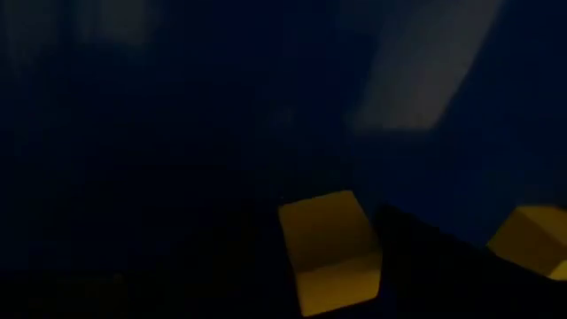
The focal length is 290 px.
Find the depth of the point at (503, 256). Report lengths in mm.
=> 141 mm.
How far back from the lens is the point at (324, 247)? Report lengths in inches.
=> 3.5 in.
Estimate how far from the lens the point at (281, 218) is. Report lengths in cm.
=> 9.8 cm.
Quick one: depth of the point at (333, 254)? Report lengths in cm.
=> 8.8 cm.
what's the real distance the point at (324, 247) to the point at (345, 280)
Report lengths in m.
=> 0.012 m.
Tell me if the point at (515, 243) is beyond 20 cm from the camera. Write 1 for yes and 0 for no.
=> 0
